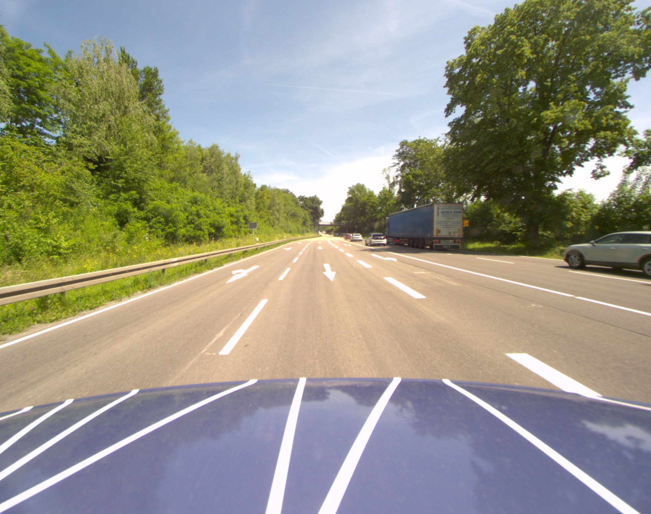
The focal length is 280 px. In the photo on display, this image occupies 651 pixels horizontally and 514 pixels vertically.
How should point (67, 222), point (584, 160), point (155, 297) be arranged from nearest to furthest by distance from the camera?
1. point (155, 297)
2. point (67, 222)
3. point (584, 160)

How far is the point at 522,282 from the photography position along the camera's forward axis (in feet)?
31.3

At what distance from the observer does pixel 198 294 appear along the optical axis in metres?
8.16

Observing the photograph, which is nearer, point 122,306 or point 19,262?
point 122,306

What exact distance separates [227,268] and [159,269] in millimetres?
5021

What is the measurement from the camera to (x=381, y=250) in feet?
86.1

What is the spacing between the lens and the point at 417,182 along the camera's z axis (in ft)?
154

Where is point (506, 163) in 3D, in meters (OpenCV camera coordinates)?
(12.65, -6.65, 20.48)

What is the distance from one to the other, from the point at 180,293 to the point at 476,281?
9.25 metres

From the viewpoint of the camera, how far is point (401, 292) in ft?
27.5

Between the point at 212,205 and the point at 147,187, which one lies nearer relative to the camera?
the point at 147,187

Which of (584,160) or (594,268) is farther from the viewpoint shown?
(584,160)

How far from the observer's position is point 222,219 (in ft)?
86.3

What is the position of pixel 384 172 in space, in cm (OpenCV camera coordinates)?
(1493, -2203, 7260)

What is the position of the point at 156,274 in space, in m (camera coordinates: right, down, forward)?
(-5.69, 0.57, 8.94)

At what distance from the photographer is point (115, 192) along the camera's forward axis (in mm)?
17252

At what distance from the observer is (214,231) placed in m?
24.2

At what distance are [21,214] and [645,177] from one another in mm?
37729

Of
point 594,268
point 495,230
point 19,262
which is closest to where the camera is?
point 19,262

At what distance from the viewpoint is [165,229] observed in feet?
61.4

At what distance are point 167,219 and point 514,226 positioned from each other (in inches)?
1195

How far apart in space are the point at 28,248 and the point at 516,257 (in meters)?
24.7

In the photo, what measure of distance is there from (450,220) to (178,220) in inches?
825
